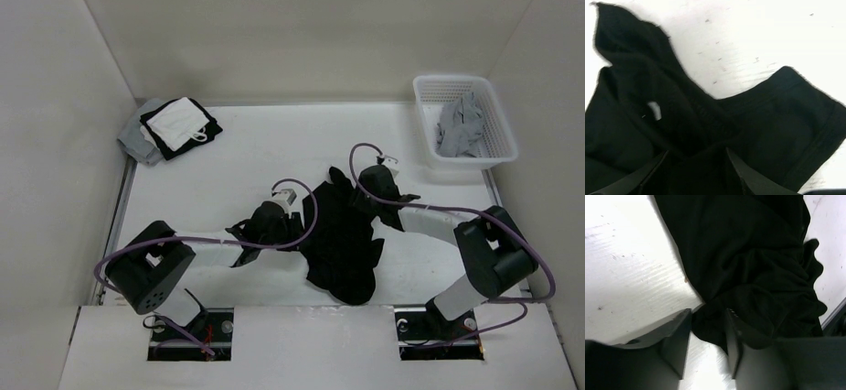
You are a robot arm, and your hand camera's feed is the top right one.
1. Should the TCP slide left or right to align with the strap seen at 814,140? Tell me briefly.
To line up with the strap seen at 814,140, the gripper must shift right.
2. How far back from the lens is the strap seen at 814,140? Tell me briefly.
The distance from the camera to the strap seen at 814,140 is 14.2 cm.
